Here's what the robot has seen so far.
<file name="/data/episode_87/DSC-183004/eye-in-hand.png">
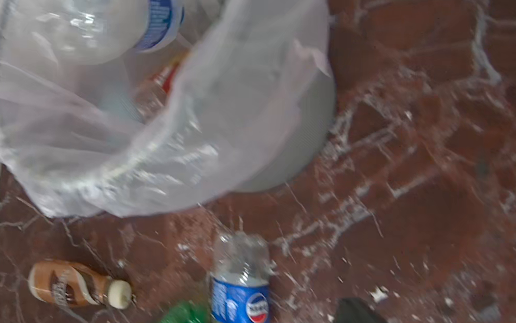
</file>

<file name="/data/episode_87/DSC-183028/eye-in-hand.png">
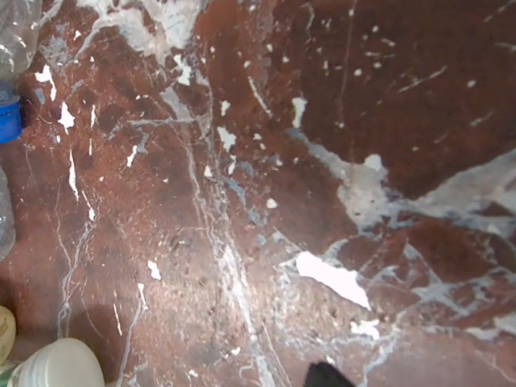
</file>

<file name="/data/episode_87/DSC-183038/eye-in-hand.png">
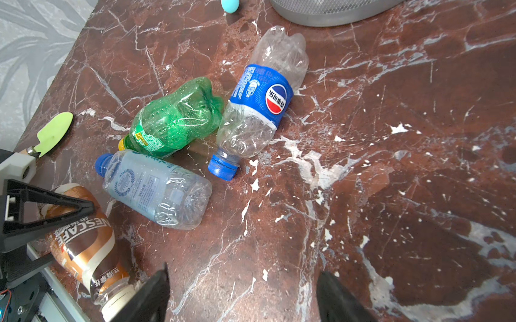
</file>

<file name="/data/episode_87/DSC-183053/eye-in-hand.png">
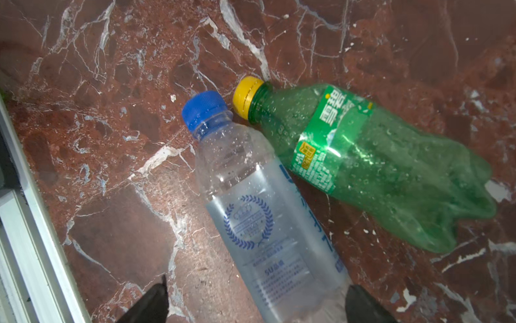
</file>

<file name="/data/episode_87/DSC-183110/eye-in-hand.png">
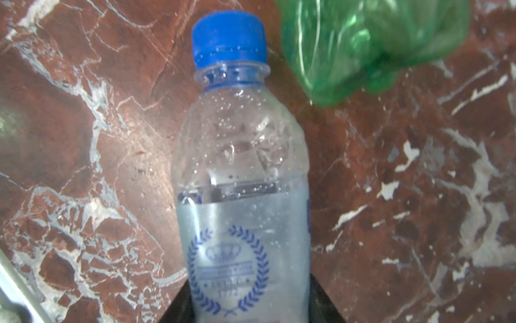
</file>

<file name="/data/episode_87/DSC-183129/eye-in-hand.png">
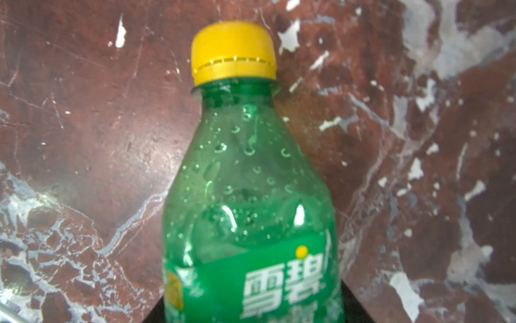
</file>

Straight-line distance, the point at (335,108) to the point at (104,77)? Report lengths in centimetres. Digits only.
11.6

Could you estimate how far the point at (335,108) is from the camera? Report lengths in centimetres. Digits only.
10.2

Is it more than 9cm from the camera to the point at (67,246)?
yep

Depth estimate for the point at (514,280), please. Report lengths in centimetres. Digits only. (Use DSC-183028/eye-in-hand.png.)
14.8

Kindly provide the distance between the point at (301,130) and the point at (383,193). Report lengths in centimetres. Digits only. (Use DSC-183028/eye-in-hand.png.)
3.3

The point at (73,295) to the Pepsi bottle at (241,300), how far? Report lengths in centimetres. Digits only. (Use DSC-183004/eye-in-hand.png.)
25.8

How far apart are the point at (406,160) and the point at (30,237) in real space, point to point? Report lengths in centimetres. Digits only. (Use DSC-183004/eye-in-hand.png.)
61.4

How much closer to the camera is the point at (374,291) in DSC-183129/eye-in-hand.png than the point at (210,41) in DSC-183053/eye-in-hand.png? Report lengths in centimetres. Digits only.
8.3

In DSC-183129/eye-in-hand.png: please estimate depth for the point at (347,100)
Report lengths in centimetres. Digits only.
10.0

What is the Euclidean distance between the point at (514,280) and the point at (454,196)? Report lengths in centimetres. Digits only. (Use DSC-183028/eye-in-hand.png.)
2.8

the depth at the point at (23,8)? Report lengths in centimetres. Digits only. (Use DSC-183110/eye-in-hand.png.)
11.7

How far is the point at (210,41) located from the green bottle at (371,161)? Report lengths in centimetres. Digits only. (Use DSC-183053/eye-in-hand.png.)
16.5

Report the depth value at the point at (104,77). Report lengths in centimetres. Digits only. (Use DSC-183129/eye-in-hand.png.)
10.9

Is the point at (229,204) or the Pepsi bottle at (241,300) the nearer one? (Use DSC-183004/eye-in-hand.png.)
Pepsi bottle at (241,300)

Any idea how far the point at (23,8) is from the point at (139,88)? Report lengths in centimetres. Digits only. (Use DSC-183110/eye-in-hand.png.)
7.9

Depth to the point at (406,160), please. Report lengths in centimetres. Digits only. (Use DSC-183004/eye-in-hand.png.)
40.1

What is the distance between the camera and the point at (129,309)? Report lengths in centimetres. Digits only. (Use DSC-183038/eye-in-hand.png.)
6.5

